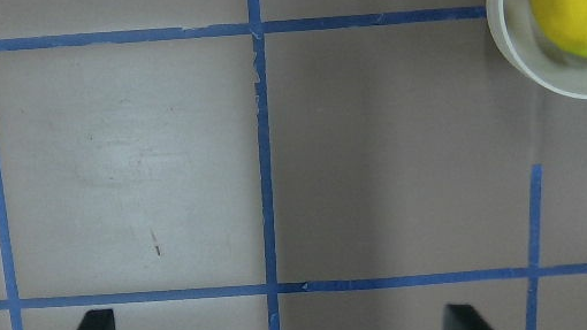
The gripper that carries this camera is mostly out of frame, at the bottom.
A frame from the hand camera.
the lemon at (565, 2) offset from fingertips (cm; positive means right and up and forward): +23.3, +12.2, +25.4
